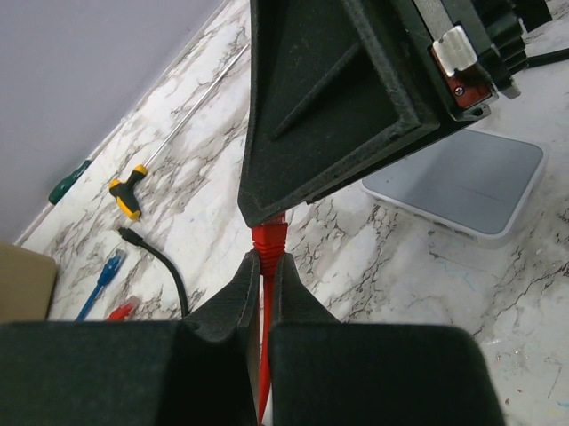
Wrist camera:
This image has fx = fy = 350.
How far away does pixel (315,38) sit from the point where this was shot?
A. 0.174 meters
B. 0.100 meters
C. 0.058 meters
B
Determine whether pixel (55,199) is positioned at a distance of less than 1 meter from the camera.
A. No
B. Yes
B
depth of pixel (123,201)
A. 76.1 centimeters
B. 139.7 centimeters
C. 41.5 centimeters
C
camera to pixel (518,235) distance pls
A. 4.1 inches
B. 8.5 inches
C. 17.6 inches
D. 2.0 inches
B
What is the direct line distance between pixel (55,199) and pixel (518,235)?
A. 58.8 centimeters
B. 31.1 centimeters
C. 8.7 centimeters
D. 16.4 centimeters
A
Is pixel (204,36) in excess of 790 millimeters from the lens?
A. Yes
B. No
B
